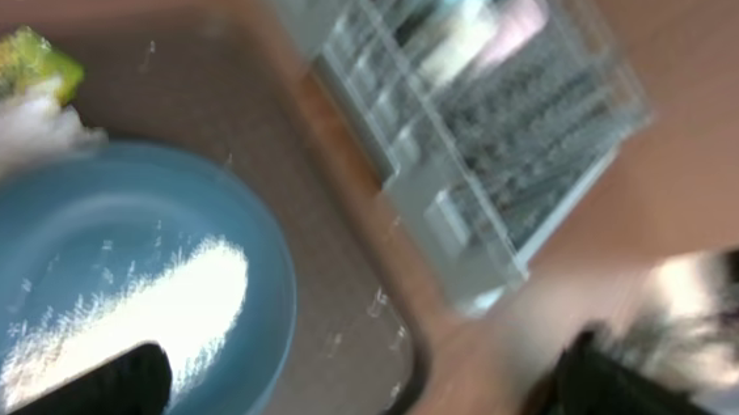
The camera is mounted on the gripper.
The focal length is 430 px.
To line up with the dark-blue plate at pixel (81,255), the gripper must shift left.
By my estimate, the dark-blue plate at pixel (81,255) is 11.4 inches from the camera.
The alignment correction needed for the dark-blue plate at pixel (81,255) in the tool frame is 7.6 inches to the left and 3.1 inches down.
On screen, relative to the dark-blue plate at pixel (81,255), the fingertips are lower.
